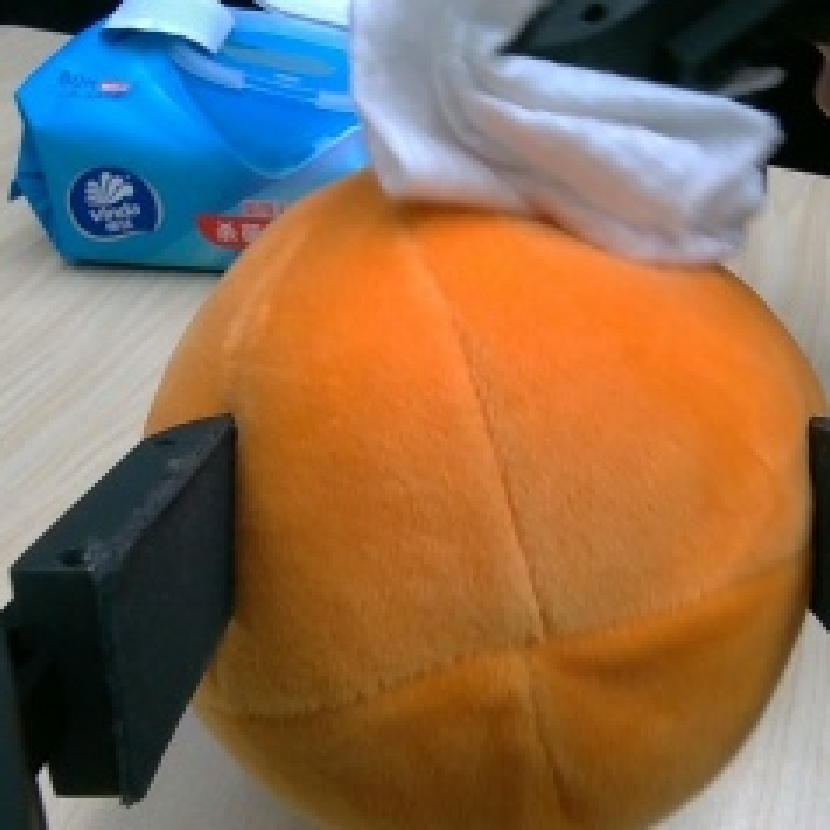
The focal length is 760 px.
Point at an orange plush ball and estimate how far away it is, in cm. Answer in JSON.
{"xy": [499, 516], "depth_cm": 7.5}
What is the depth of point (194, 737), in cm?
17.2
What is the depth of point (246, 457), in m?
0.085
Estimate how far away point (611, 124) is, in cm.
9.0
